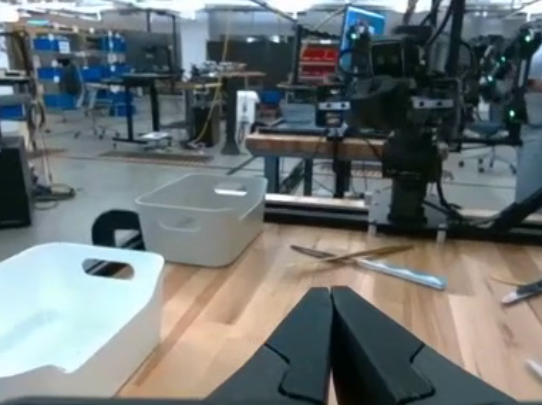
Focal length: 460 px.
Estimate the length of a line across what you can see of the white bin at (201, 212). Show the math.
Actual span ≈ 18.1 cm
Edge pixels: (140, 216), (262, 224)
Apparent span = sqrt((262 - 140)^2 + (224 - 216)^2) = 122 px
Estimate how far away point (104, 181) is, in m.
4.44
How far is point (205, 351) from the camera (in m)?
0.43
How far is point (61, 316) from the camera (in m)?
0.46
